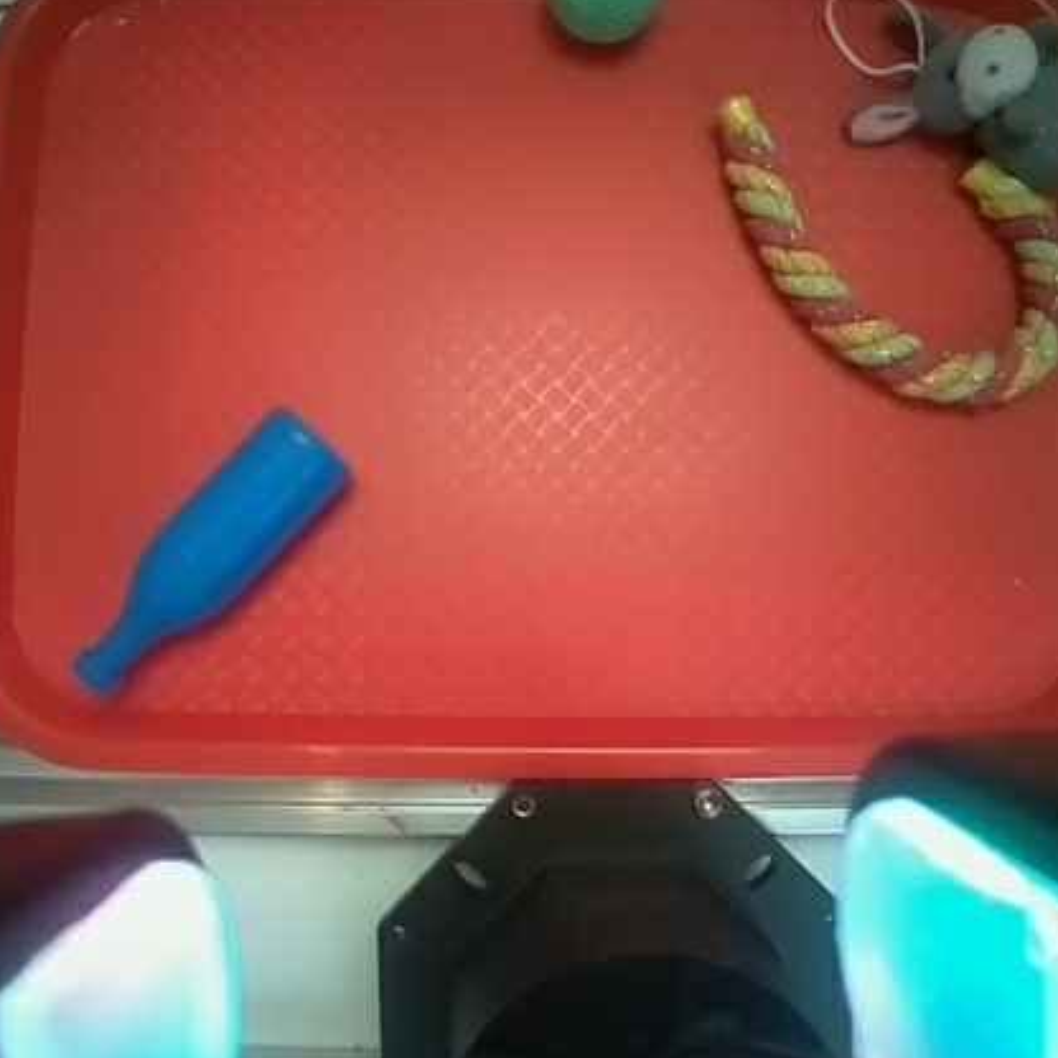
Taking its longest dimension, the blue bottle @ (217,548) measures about 116 millimeters.
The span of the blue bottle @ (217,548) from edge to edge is 33 millimeters.
